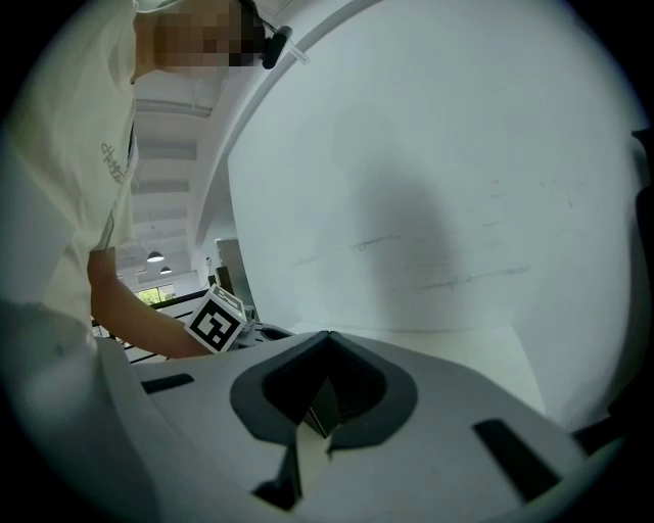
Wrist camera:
From where this photo was taken, how far away is point column 230, row 263? By my estimate, point column 230, row 263 is 392 cm from the camera.
What's the depth to point column 353, row 343? Along the camera's viewing axis, point column 353, row 343 is 9 cm out.
What is the depth value of point column 431, row 143? By my estimate, point column 431, row 143 is 28 cm from the camera.
Of point column 267, row 242 and point column 391, row 151, which sits deeper in the scene? Of point column 267, row 242 and point column 391, row 151, the one with the larger depth is point column 267, row 242.
Is it more than 40 cm from the camera to point column 285, row 230? Yes.
